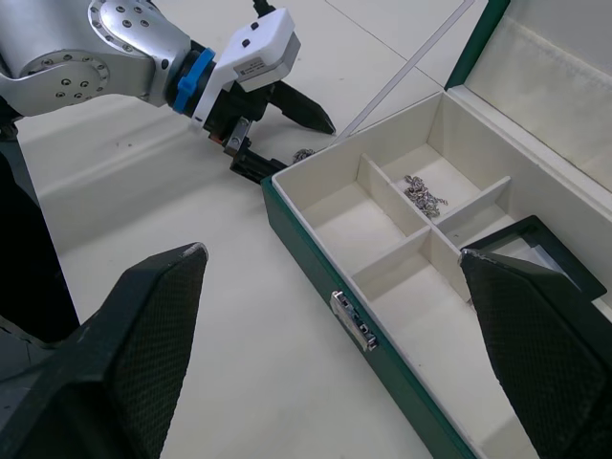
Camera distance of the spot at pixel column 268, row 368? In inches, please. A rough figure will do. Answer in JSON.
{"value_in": 10}
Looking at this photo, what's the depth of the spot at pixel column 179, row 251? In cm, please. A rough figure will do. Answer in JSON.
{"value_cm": 9}
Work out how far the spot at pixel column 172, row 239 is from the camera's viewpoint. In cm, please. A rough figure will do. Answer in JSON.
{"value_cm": 30}
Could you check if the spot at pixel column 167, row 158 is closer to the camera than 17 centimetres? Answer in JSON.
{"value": false}
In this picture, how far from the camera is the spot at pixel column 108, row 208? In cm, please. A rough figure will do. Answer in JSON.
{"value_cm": 32}
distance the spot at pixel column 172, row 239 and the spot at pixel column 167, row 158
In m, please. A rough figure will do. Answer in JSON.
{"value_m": 0.09}
